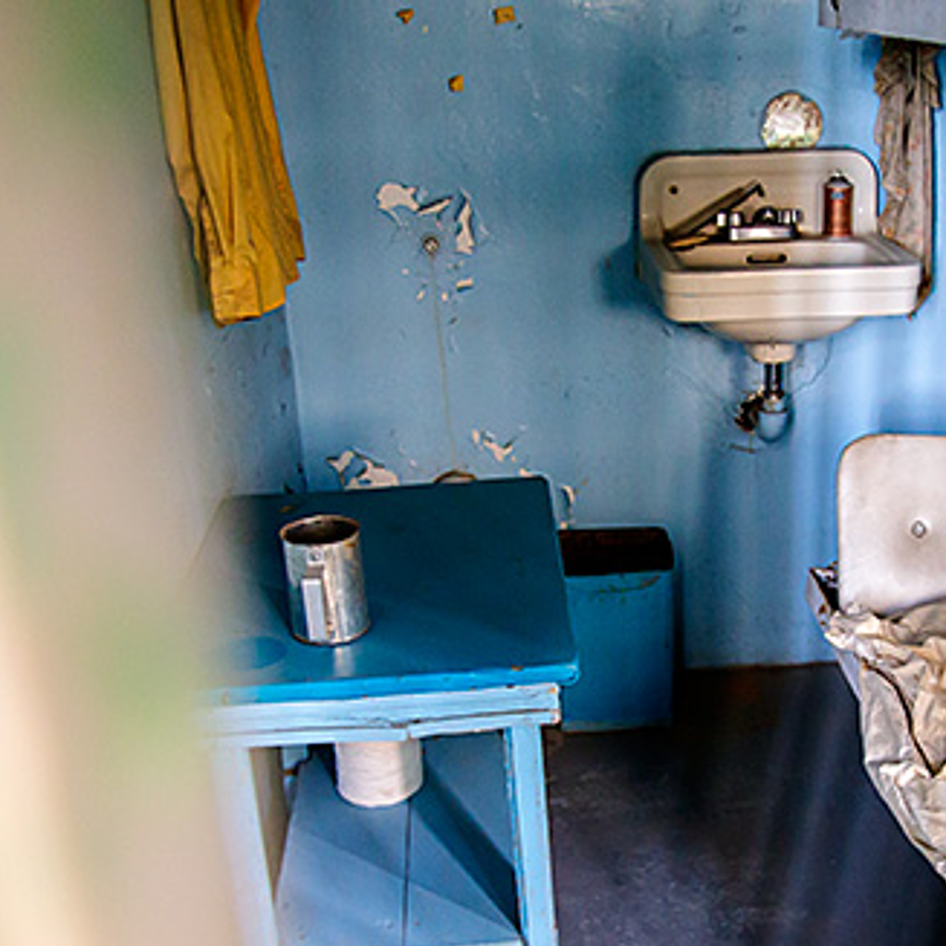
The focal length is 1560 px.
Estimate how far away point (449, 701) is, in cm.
156.9
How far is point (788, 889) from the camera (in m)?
2.30
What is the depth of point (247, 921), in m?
1.66
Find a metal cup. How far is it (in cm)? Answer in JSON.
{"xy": [325, 580], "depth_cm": 159.0}
